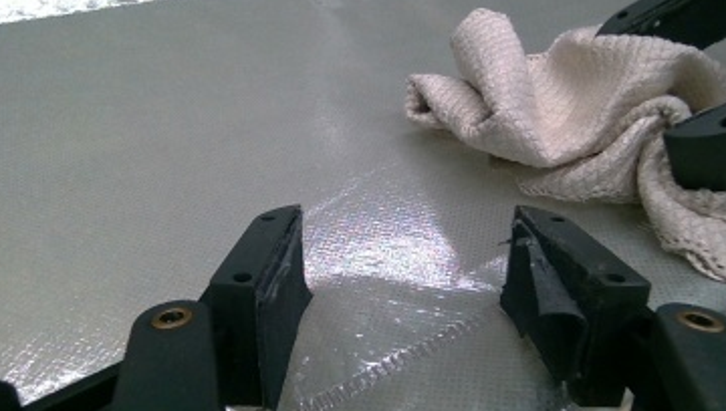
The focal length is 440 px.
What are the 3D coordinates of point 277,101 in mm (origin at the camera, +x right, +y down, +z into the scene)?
(-34, -41, 174)

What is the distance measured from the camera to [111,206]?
13.3 cm

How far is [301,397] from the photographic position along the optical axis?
3.39 inches

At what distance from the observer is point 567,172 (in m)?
0.132

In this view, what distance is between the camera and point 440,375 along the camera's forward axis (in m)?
0.092

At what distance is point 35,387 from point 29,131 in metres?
0.102

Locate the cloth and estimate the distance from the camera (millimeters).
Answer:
(571,109), 137 millimeters

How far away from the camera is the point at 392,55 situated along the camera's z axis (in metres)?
0.202

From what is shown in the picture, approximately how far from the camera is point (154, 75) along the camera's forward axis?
0.593ft

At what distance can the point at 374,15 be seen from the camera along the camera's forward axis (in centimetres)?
22.7

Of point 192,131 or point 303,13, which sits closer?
point 192,131

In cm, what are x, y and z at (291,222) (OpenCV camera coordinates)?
(-1.4, 0.4, 8.9)

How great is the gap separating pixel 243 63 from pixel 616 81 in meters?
0.143

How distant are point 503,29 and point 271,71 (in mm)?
96

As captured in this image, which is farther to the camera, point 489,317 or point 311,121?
point 311,121

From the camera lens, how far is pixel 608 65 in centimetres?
12.7

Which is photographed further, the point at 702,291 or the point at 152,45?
the point at 152,45

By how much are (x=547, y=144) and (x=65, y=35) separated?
20.7 cm
